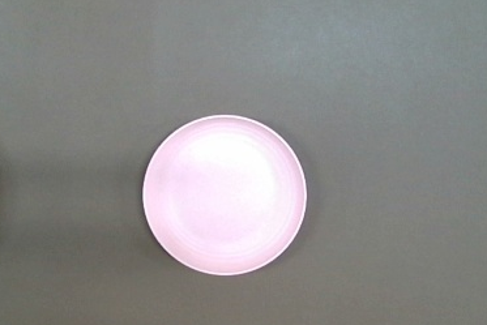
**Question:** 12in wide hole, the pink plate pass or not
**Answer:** yep

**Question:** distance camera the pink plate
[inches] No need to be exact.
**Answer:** 25in

